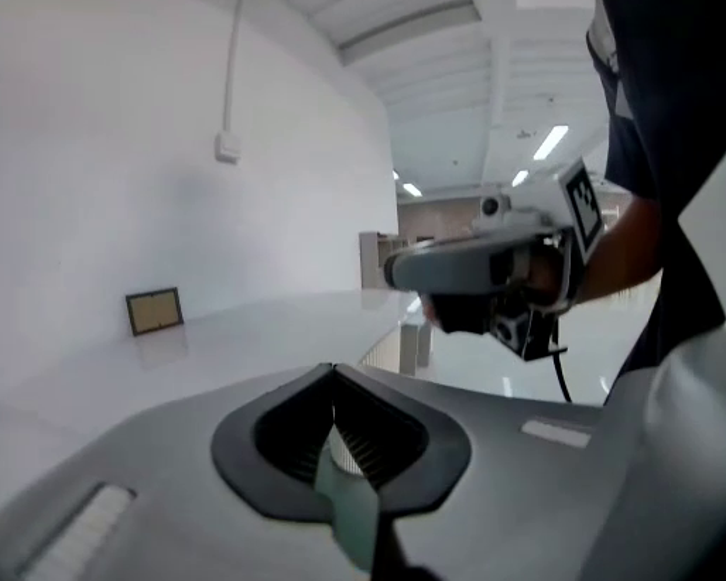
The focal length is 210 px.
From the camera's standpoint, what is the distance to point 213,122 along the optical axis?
19.99 inches

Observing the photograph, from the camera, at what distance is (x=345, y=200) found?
1.333 meters

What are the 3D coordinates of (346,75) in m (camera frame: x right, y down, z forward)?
(-0.067, -1.772, 1.243)

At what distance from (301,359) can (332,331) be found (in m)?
0.156

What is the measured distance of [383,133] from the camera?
76.07 inches

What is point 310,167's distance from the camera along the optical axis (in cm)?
100.3

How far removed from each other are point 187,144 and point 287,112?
591 mm

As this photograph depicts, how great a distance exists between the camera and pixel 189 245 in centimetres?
53.3

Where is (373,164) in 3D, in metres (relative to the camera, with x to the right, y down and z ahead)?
(0.122, -1.122, 1.714)

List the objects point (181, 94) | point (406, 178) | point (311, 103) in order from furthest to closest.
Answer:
point (406, 178) > point (311, 103) > point (181, 94)

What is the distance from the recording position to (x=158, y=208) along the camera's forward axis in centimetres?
42.4

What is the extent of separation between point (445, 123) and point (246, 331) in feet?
10.840

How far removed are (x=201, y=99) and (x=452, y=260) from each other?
95.3 cm

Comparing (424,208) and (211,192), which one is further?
(424,208)

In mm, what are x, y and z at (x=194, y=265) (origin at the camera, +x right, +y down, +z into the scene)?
(-543, -70, 554)

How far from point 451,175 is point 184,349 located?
5.156 m

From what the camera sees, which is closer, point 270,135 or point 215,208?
point 215,208

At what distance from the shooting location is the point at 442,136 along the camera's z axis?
264.9 centimetres

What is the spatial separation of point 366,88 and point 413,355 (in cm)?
243.0

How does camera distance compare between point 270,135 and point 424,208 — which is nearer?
point 270,135

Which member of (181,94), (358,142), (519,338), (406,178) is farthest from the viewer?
(406,178)

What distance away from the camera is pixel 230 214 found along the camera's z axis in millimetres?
650

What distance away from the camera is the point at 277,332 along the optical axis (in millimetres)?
518
